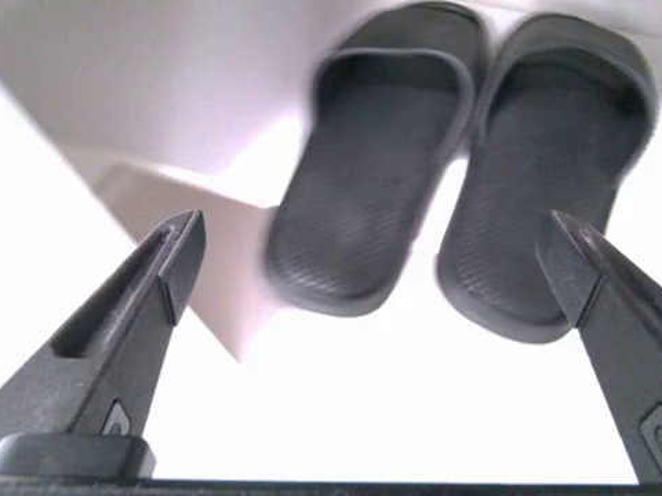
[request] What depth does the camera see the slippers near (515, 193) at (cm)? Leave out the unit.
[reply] 24.9
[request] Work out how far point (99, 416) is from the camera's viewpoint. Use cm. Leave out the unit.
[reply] 7.6
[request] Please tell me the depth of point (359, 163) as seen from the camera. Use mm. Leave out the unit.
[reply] 263
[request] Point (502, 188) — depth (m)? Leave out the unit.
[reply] 0.252
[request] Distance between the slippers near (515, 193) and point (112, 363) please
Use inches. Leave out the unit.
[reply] 8.9
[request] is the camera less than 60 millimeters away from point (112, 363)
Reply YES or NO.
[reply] NO
